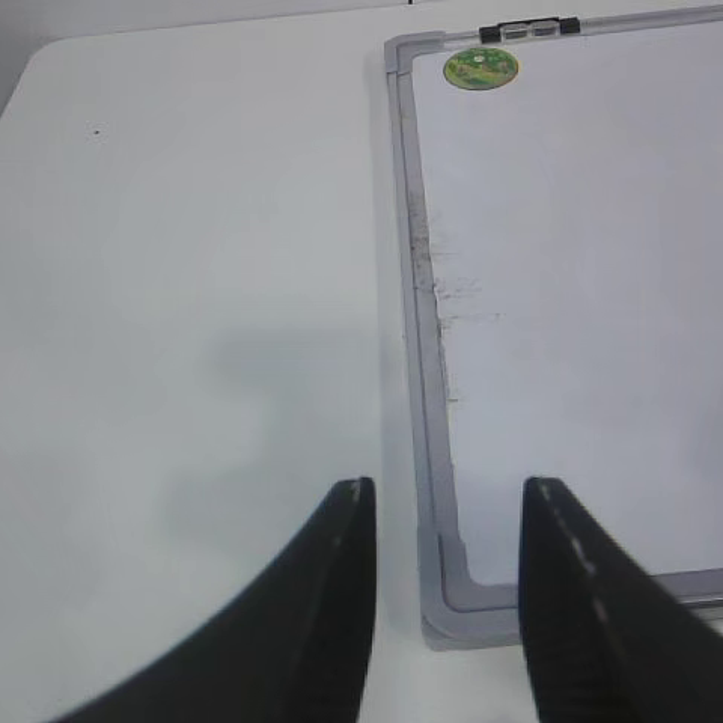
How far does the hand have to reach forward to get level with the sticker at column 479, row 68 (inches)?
17.5 in ahead.
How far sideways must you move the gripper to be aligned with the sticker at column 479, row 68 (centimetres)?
About 2.5 cm right.
